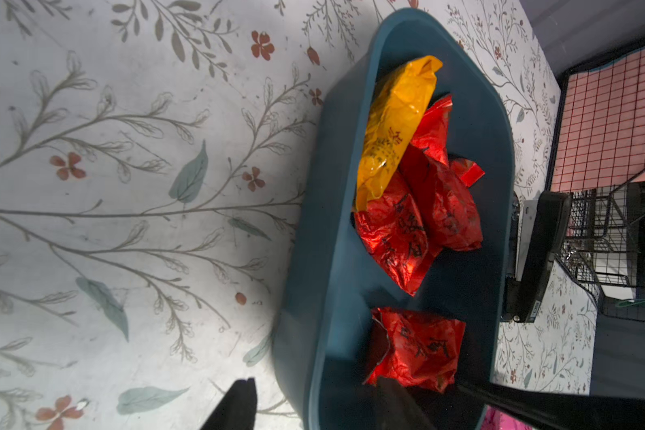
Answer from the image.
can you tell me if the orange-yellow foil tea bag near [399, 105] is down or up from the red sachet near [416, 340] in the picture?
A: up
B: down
A

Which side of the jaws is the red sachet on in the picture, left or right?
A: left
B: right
B

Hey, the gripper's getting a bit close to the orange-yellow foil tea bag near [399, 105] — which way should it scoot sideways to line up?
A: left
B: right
B

